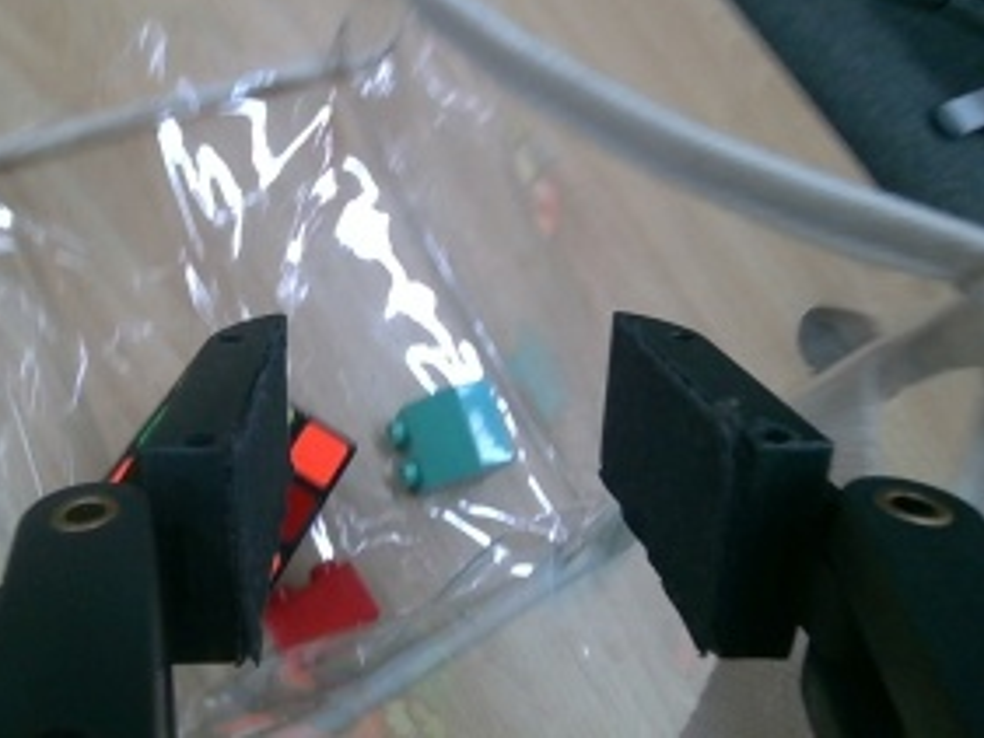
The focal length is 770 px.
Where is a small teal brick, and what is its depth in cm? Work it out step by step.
Position in the image: (453, 435)
Edge pixels: (400, 453), (506, 418)
Span in the image = sqrt((506 - 400)^2 + (453 - 418)^2) = 112 px
Physical span: about 4.2 cm
Depth = focal length * physical span / span in the image = 770 * 4.2 / 112 = 28.9 cm
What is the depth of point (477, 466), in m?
0.26
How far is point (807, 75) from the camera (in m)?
1.34
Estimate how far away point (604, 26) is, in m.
0.39
